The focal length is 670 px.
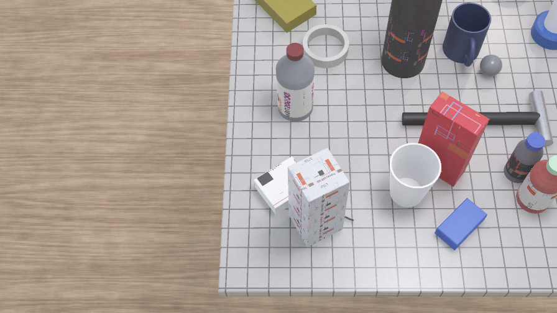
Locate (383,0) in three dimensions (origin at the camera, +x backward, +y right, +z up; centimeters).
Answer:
(-144.9, 22.6, 33.6)

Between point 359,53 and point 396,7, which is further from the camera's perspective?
point 359,53

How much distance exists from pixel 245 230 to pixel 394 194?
273 mm

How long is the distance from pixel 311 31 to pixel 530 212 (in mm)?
551

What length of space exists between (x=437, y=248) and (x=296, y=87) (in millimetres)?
377

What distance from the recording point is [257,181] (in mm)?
1219

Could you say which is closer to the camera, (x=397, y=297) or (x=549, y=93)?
(x=549, y=93)

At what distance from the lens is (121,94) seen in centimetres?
233.6

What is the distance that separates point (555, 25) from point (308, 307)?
1049mm

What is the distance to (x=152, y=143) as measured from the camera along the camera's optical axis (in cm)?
224.0

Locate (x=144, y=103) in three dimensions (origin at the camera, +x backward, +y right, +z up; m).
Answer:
(-2.316, -0.460, 0.183)

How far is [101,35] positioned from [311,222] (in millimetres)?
1631

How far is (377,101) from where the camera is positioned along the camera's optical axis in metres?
1.33

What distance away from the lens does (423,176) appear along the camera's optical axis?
1211mm

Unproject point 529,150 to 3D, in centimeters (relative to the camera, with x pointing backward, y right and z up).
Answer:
(-115.2, 42.8, 1.0)

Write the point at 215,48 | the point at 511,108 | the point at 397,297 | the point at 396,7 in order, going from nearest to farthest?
the point at 396,7, the point at 511,108, the point at 397,297, the point at 215,48

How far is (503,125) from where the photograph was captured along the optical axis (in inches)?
50.99

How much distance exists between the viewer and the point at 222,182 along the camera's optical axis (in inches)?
85.24

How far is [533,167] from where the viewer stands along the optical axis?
1.14 meters

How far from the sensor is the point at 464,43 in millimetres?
1313

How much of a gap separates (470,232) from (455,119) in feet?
0.72

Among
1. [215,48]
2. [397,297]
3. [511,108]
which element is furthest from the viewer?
[215,48]
